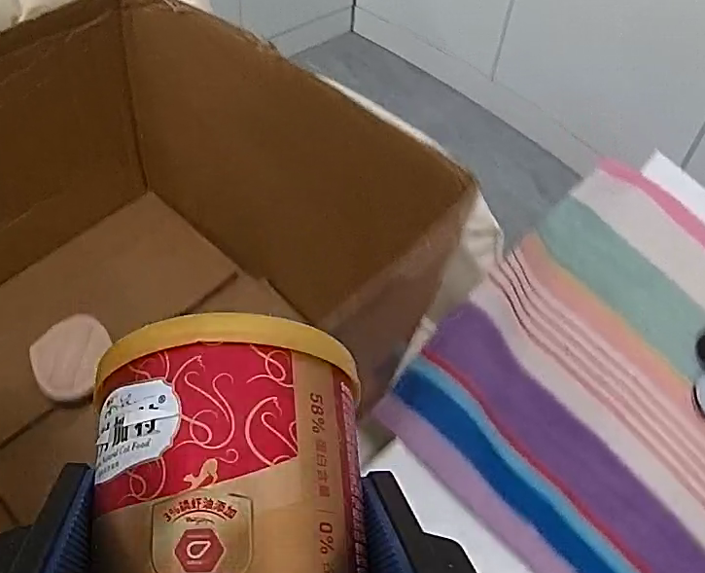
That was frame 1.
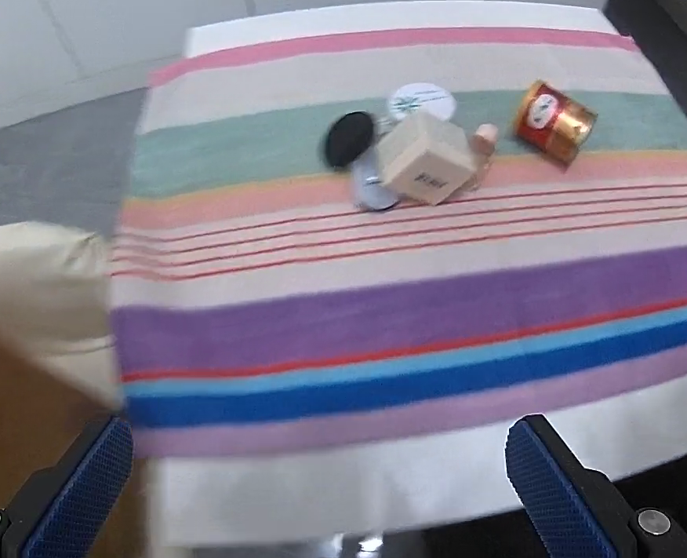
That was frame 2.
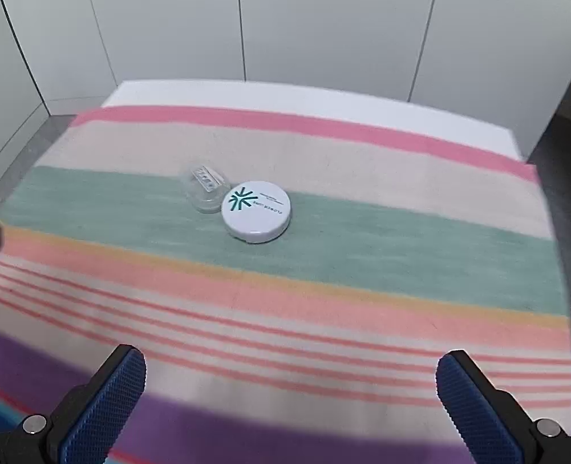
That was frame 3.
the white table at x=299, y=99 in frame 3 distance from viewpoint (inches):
15.8
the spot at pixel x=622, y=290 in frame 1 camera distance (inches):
19.3
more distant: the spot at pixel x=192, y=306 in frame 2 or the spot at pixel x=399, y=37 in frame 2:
spot at pixel x=399, y=37 in frame 2
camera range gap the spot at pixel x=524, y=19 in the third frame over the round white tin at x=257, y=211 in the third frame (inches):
12.1
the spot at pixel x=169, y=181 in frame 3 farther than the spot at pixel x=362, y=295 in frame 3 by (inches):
2.6
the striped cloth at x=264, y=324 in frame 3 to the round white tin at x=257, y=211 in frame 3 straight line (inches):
3.6
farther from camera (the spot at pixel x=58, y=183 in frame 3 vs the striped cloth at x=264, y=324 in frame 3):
spot at pixel x=58, y=183 in frame 3
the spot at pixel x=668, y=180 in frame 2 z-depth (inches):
15.4
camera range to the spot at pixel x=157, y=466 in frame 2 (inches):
12.2
